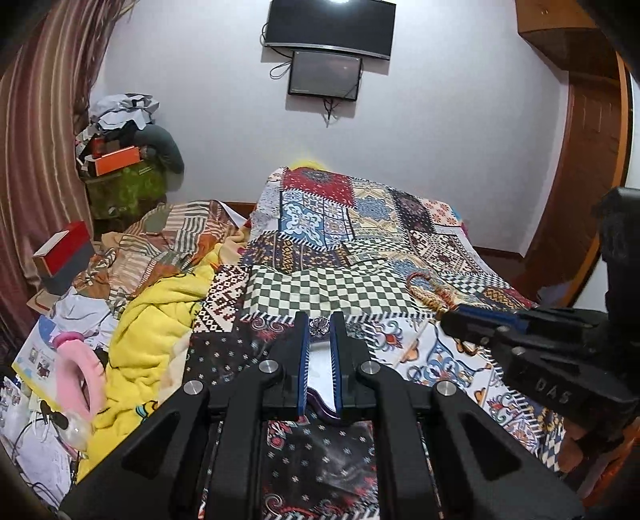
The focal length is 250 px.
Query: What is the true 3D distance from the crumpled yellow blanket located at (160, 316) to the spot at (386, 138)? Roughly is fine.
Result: Just about 149 cm.
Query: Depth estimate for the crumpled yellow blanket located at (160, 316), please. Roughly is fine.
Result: About 34 cm.
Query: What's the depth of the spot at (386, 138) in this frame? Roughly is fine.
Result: Maybe 137 cm.
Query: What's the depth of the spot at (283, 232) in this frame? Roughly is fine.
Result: Maybe 59 cm.
